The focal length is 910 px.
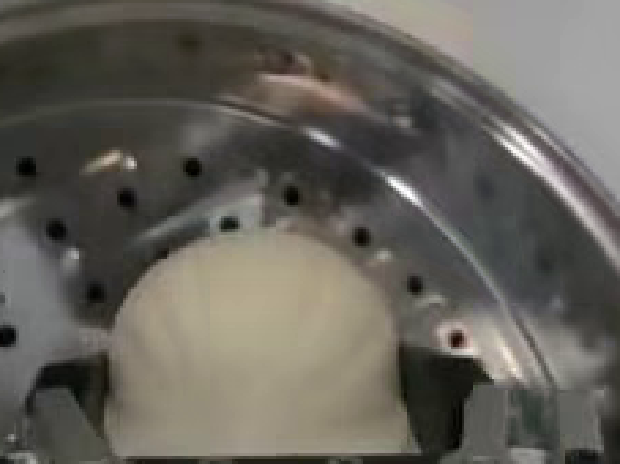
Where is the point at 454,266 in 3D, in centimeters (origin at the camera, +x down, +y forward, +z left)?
(1.1, 30.7, -4.7)

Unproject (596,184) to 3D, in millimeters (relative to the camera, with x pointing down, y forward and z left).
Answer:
(-14, 260, -79)

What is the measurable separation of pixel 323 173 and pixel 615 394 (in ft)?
0.364

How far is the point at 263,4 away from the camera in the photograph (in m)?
0.244

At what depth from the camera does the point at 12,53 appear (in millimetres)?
241

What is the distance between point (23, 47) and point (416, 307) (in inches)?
6.04

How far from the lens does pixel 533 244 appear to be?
0.281 meters

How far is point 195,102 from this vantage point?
0.973 feet

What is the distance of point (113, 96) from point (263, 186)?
5.8cm

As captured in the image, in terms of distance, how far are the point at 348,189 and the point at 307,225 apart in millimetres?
18

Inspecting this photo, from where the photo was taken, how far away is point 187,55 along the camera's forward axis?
0.908 ft

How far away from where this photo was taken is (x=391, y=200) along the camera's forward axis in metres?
0.308

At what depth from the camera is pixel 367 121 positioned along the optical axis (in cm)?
28.9

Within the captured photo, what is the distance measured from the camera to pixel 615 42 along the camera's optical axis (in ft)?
1.762

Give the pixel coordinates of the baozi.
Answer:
(244,356)
